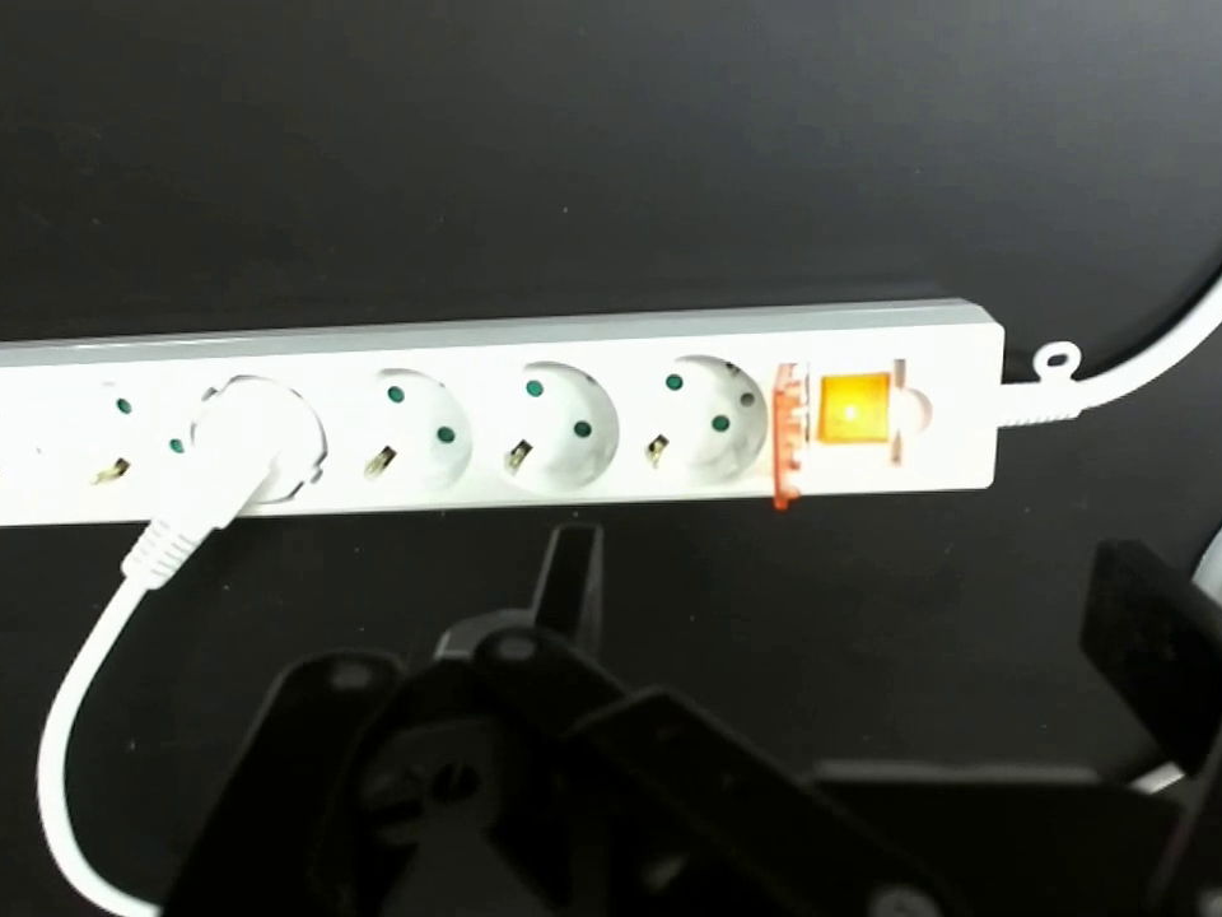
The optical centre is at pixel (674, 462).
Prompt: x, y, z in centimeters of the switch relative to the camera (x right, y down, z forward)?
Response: 5.1, -1.6, 26.5

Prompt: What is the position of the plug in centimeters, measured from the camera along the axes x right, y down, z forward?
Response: -13.0, 0.0, 27.8

